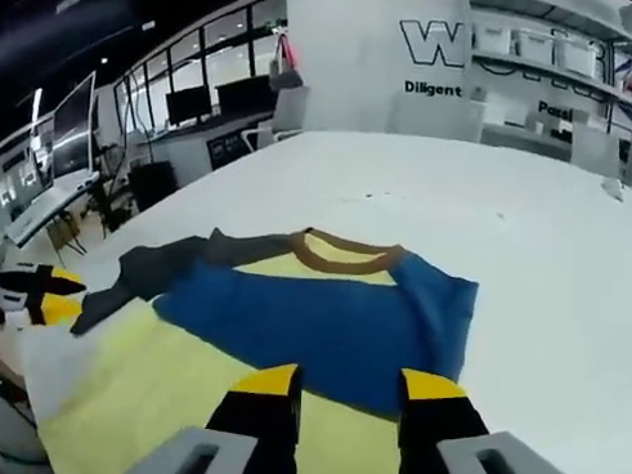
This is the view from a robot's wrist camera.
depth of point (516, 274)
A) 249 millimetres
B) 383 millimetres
A
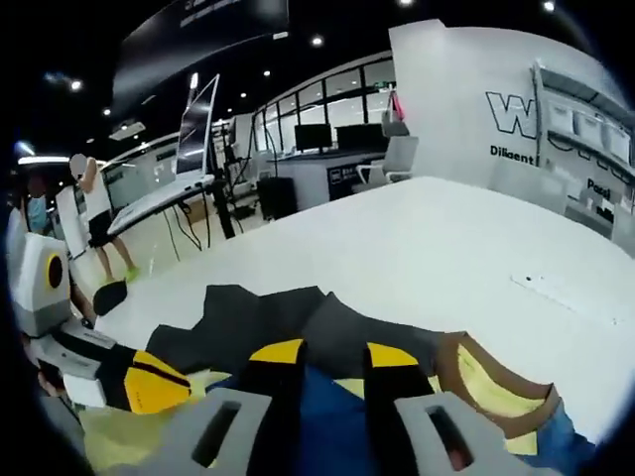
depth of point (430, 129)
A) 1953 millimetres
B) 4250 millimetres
A
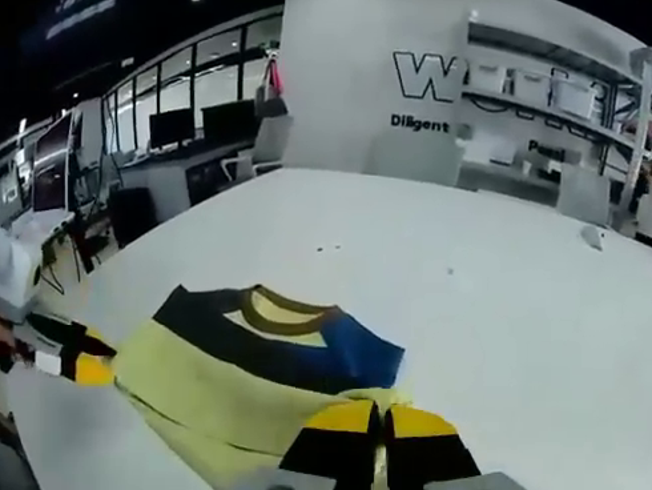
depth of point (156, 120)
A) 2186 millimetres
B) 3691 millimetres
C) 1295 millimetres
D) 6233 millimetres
A
